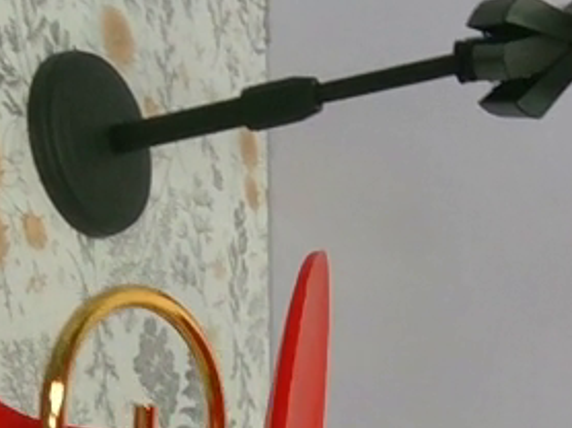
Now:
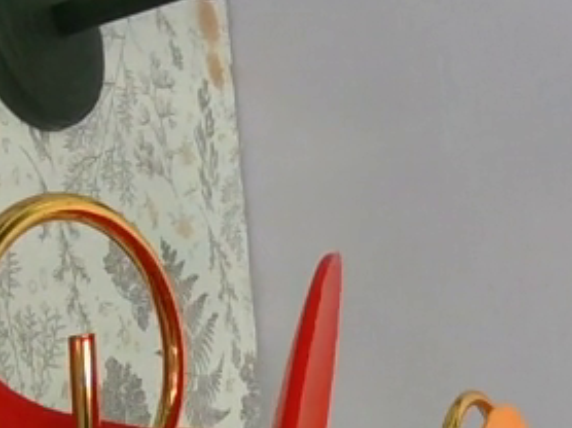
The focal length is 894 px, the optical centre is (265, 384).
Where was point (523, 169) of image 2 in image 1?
[537, 306]
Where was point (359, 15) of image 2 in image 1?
[389, 153]
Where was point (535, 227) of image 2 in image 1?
[546, 361]
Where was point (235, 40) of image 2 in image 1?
[272, 167]
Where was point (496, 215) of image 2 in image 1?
[509, 347]
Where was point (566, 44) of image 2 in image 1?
out of view
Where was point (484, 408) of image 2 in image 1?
out of view
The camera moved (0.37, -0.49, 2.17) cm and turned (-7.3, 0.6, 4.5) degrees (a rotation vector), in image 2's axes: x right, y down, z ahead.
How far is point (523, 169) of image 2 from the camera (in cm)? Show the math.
Match in image 1: (537, 306)
Lens distortion: small
With the camera's turn undone = (537, 306) rotated by (7.3, -0.6, -4.5) degrees = (521, 169)
Shift in x = 521 - 523 = -2 px, too small to triangulate
Depth by eye ≈ 65.0 cm
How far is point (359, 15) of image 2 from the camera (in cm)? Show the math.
Match in image 1: (389, 153)
Lens distortion: small
With the camera's turn undone = (389, 153) rotated by (7.3, -0.6, -4.5) degrees = (361, 18)
Shift in y = 18 - 15 = 3 px, too small to triangulate
Depth by eye ≈ 70.2 cm
